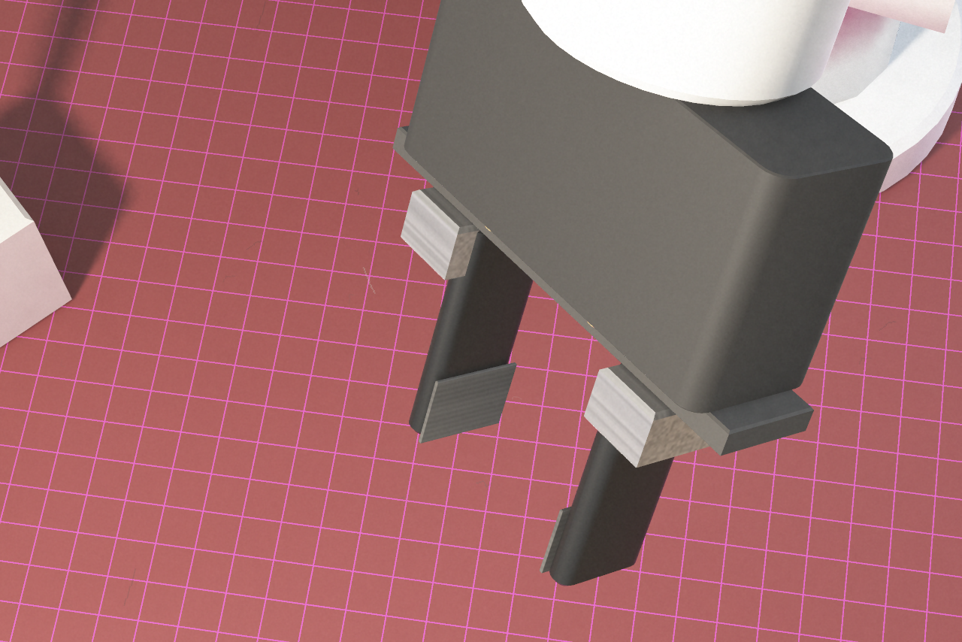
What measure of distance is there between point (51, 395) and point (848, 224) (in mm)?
507

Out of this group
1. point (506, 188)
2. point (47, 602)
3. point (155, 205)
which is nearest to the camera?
point (506, 188)

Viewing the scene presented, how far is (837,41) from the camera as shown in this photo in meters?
0.79

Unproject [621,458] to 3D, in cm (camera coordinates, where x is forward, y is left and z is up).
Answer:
(41.9, -2.8, -2.7)

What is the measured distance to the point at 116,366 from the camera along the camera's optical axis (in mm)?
833

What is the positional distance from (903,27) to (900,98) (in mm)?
33

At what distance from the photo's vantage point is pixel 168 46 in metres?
0.89

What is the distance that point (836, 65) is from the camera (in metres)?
0.80

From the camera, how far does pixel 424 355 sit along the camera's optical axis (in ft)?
2.73

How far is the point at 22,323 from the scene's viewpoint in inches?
32.76

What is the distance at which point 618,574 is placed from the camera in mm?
792

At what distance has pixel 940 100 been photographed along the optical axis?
831 mm

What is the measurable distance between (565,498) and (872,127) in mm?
188

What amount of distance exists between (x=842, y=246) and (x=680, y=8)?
5.5 centimetres

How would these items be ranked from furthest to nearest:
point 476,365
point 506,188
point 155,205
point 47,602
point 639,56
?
1. point 155,205
2. point 47,602
3. point 476,365
4. point 506,188
5. point 639,56

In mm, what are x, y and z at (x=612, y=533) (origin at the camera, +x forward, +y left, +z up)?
(434, -27, -43)

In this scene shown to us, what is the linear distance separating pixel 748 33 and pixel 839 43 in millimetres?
433

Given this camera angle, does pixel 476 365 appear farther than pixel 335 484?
No

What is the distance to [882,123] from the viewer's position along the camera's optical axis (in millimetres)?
827

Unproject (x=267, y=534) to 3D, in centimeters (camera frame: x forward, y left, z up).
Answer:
(80.3, 8.1, -8.1)

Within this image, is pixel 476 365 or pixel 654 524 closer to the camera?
pixel 476 365

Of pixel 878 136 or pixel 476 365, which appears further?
pixel 878 136

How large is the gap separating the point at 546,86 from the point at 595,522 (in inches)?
3.50
